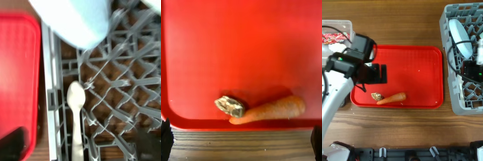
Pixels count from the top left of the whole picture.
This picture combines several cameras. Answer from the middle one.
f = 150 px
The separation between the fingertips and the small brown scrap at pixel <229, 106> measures fourteen centimetres.
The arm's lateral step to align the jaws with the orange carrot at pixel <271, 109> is five centimetres to the right.
